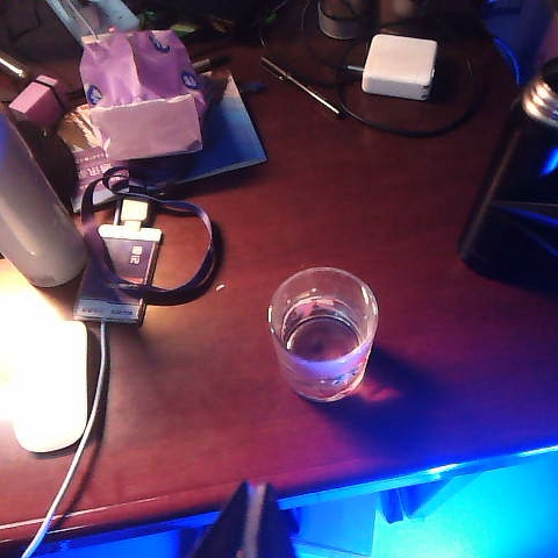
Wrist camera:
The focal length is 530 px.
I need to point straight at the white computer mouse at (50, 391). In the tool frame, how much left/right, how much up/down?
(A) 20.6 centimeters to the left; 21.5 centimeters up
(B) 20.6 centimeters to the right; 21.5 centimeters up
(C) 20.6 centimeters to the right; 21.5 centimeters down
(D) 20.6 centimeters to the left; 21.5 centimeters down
(D)
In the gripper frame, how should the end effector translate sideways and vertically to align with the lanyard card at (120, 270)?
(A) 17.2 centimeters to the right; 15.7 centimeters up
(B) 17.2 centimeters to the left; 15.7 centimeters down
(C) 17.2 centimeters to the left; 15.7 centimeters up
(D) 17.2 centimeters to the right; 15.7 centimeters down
(B)
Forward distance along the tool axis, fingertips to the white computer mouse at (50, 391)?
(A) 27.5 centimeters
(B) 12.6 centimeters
(A)
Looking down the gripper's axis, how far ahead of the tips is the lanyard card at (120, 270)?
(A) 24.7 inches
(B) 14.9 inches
(B)
